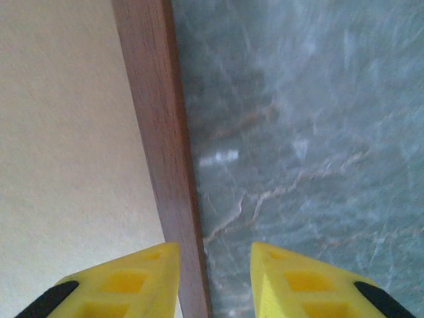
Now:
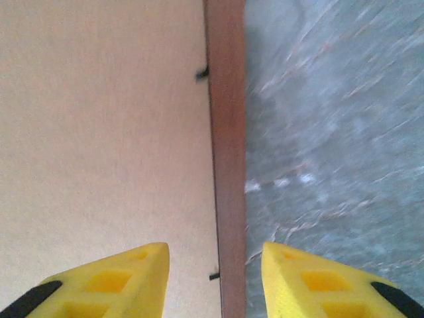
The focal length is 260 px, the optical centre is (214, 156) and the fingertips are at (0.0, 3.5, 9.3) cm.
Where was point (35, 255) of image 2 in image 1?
out of view
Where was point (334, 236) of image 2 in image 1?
[317, 202]
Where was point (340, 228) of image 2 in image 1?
[325, 191]
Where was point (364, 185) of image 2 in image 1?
[355, 132]
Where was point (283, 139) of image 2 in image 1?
[243, 71]
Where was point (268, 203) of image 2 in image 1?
[229, 164]
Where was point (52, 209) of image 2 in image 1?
out of view
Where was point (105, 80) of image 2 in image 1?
out of view
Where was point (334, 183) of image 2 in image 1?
[315, 131]
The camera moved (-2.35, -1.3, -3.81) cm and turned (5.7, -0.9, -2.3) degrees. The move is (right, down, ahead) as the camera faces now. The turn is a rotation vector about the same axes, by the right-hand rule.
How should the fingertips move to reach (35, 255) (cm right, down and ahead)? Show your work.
Match in image 1: out of view, so can't triangulate
Estimated depth ≈ 16.9 cm
Right of the camera ≈ -11.8 cm
Down from the camera ≈ 6.5 cm
From the fingertips = (right, down, depth) - fingertips = (-11.8, 6.5, 16.9) - (0.0, 3.5, 9.3) = (-11.8, 3.0, 7.6) cm
Between the fingers? no
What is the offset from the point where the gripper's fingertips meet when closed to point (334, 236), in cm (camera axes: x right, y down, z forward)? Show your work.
Match in image 1: (317, 202)
Lens distortion: small
With the camera's turn undone = (317, 202) rotated by (-5.7, 0.9, 2.3) degrees = (322, 234)
Disparity in x = 322 - 334 = -12 px
Pixels from centre = 322 - 214 = 108 px
Depth = (focal length * move right - pixels from centre * move ahead) / disparity = (260 * (-2.35) - 108 * (-3.81)) / (-12) = (-611 - (-411.48)) / (-12) = -199.52 / (-12) = 16.6 cm
Right of the camera = (x - centre x) * depth / focal length = (334 - 214) * 16.6 / 260 = 7.7 cm
Down from the camera = (y - centre y) * depth / focal length = (236 - 156) * 16.6 / 260 = 5.1 cm
From the fingertips = (right, down, depth) - fingertips = (7.7, 5.1, 16.6) - (0.0, 3.5, 9.3) = (7.7, 1.6, 7.3) cm
Between the fingers? no
